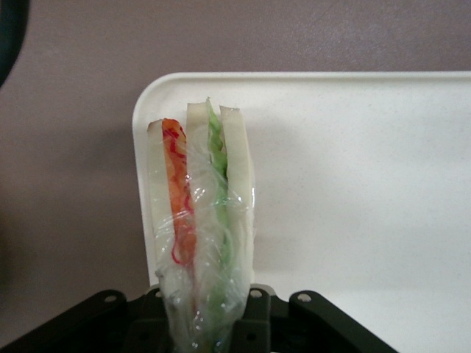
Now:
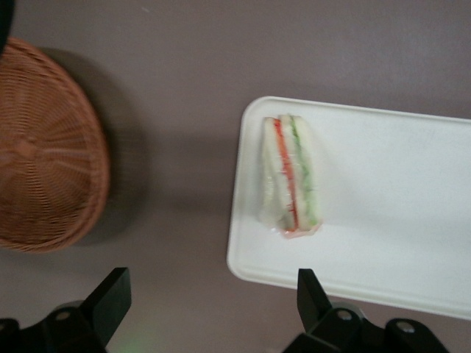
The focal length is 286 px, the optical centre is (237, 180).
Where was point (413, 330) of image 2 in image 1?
on the gripper
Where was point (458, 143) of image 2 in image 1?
out of view
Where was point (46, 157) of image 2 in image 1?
out of view
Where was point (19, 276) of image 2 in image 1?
out of view
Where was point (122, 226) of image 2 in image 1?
out of view
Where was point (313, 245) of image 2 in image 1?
hidden
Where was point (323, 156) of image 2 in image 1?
[296, 175]
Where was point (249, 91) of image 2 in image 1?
[137, 69]
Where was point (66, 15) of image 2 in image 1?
out of view
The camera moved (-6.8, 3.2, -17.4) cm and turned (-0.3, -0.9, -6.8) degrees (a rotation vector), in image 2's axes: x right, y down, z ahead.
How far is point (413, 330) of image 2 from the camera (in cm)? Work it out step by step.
Match in image 1: it moves with the camera, so can't triangulate
Estimated depth ≈ 9.2 cm
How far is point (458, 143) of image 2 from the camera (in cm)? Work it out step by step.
Match in image 1: out of view, so can't triangulate
Estimated depth ≈ 34.2 cm
